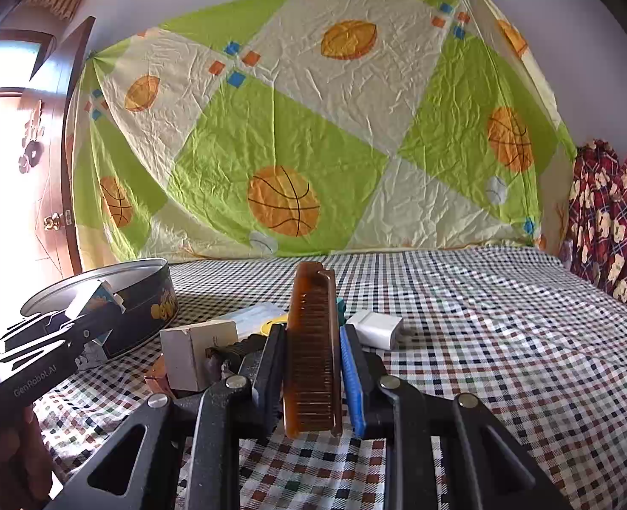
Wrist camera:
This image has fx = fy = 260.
Of the two, the white charger near (375, 329) and the brown comb near (311, 342), which one is farther back?
the white charger
What's the distance from my viewpoint to the checked cloth near (498, 333)?
approximately 20.8 cm
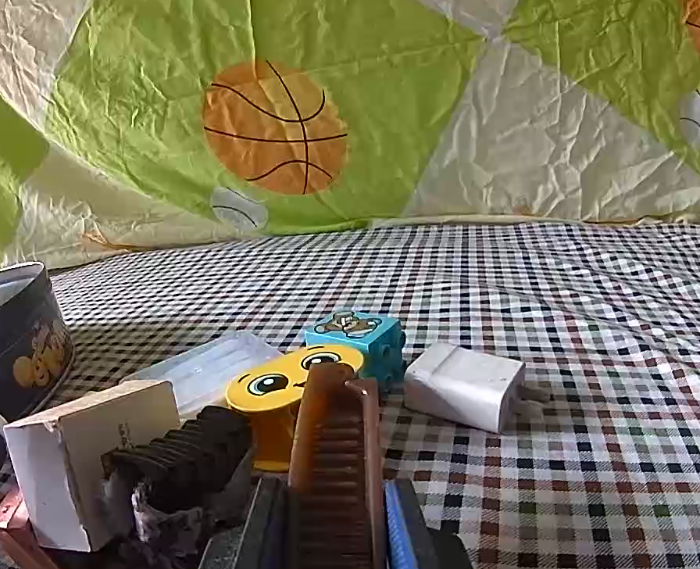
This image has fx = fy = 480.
Of the two, the white plug charger near (461, 384) and the surface at (261, 137), which one is farther back?
the surface at (261, 137)
What's the distance from my viewpoint to the small-checked sheet near (637, 394)?
approximately 20.6 cm
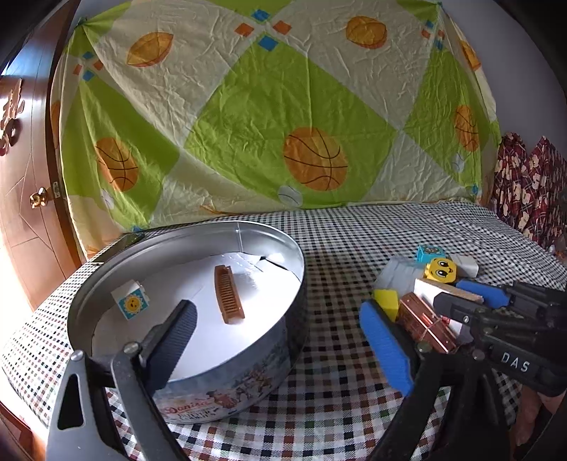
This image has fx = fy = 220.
Of the two, the brown ridged plastic comb near (228, 299) and the surface at (96, 207), which one is farther back?
the surface at (96, 207)
What's the distance from my viewpoint to the round silver metal cookie tin near (247, 354)?
approximately 10.8 cm
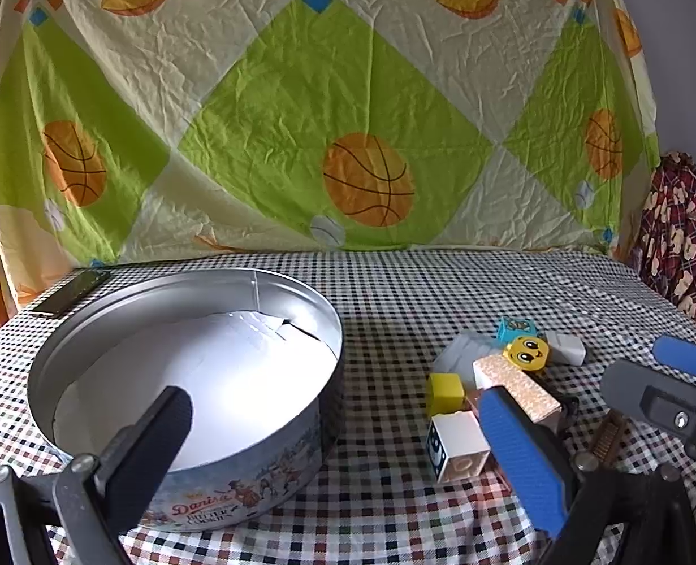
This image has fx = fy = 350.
Of the two, the round cookie tin near (186, 373) and the surface at (244, 464), which one is farther back?
the round cookie tin near (186, 373)
What's the distance from my viewpoint to the surface at (281, 448)?
approximately 16.5 cm
